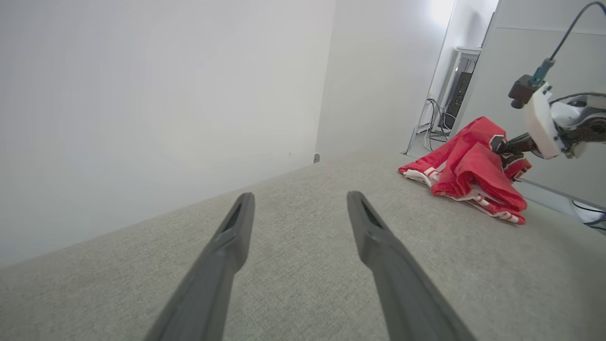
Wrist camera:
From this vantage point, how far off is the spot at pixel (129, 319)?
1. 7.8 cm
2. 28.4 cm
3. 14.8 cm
3
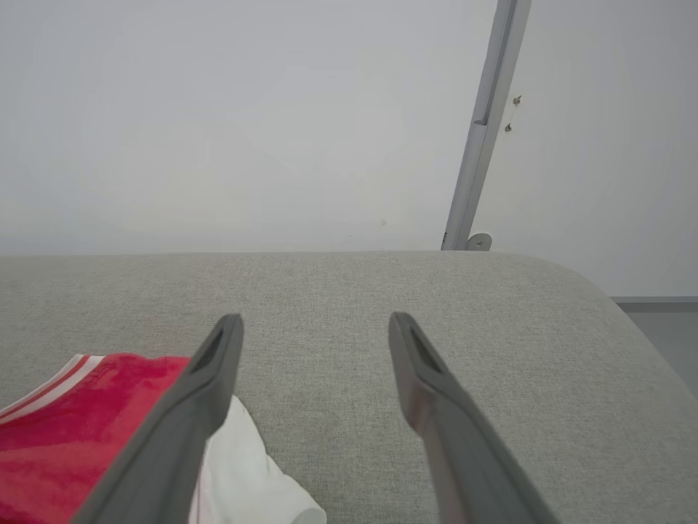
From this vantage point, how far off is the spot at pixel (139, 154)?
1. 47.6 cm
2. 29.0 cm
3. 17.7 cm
1
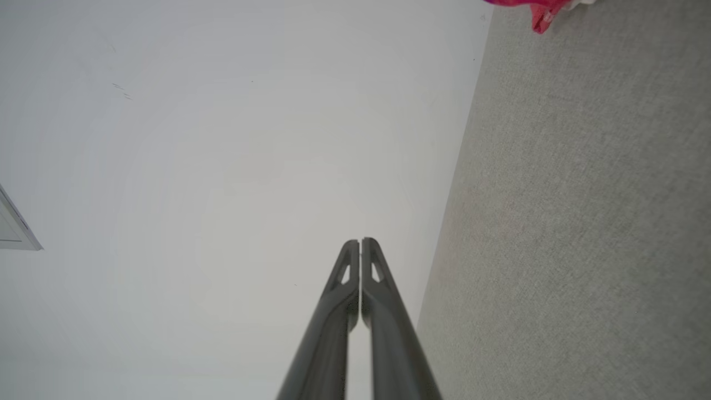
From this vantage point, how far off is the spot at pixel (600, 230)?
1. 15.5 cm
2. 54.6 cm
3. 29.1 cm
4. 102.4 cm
1
